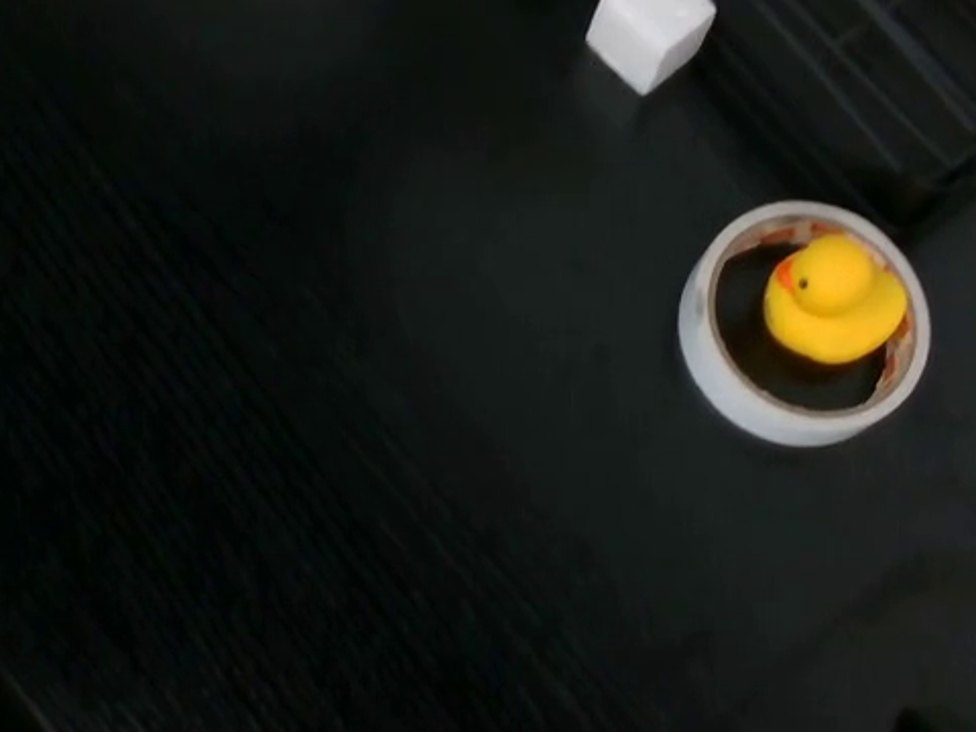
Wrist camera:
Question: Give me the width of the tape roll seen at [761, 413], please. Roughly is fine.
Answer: approximately 9 centimeters

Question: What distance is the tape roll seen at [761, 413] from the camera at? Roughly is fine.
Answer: approximately 46 centimeters

